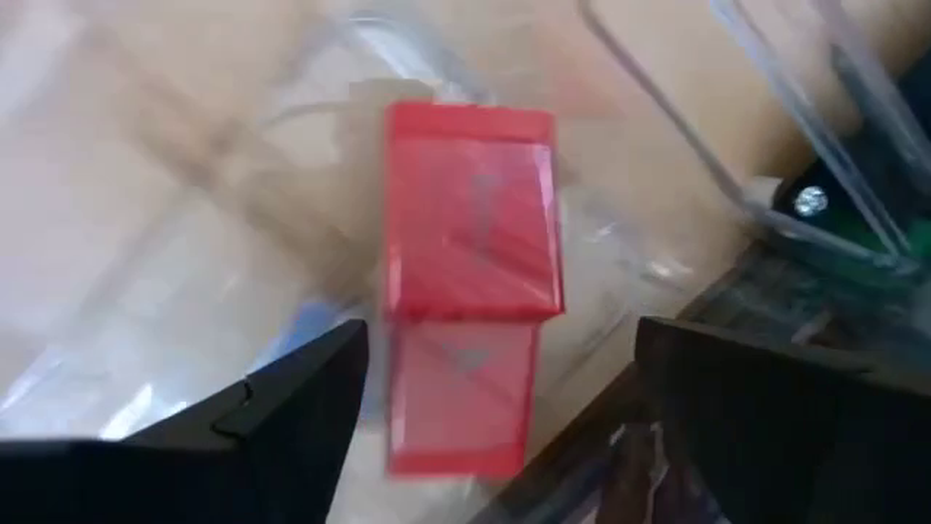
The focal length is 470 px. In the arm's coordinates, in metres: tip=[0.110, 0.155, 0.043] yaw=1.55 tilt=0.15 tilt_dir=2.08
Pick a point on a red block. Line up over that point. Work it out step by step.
Red block: pixel (473, 211)
Where the gripper would land: (492, 306)
Error right in the image: about -0.005 m
Error up in the image: about 0.025 m
Image right, in the arm's axes = (cos(yaw), sin(yaw)) = (cos(1.55), sin(1.55)) = (0.021, 1.000)
Image up, in the arm's axes = (-sin(yaw), cos(yaw)) = (-1.000, 0.021)
Move = error right * image right + error up * image up = -0.005 * (0.021, 1.000) + 0.025 * (-1.000, 0.021) = (-0.025, -0.004) m
Target = tip + move = (0.110, 0.155) + (-0.025, -0.004) = (0.085, 0.151) m
Length of the move = sqrt((-0.025)^2 + (-0.004)^2) = 0.025 m
Already lined up (within 0.02 m)? 0.025 >= 0.02, so no
